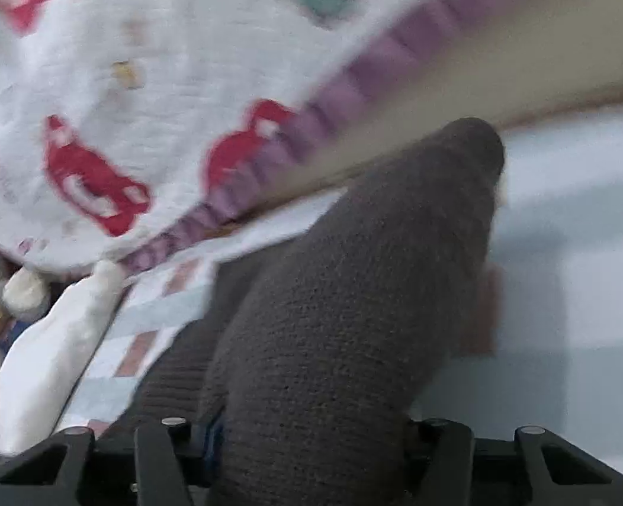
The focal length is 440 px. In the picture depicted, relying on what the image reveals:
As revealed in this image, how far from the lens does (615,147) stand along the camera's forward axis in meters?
0.264

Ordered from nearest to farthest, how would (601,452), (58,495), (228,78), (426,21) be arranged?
(58,495), (601,452), (426,21), (228,78)

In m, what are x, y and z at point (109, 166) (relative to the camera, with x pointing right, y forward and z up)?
(-0.304, 0.612, 0.138)

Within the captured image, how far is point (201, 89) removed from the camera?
46.2 centimetres

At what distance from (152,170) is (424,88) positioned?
0.392 metres

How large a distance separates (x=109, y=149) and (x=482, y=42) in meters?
0.512

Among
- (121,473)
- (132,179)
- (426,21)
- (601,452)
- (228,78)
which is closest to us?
(121,473)

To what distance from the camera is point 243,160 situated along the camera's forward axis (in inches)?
20.13

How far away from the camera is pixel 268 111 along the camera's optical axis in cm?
45.1

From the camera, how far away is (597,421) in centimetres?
16.0

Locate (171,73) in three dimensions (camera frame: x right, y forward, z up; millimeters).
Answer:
(-158, 459, 209)

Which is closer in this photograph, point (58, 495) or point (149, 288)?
point (58, 495)

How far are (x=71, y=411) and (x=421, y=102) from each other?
584 mm

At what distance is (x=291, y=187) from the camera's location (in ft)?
1.714

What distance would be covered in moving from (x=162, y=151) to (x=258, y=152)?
15.0cm

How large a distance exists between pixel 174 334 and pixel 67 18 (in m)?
0.429

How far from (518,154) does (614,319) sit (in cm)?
18.2

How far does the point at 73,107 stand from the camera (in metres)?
0.544

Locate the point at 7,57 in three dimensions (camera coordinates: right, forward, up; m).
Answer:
(-0.493, 0.545, 0.339)

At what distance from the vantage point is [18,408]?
1.654 feet

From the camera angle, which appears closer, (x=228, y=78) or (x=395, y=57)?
(x=395, y=57)

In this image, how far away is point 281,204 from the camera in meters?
0.535

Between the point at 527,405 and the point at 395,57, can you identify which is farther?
the point at 395,57
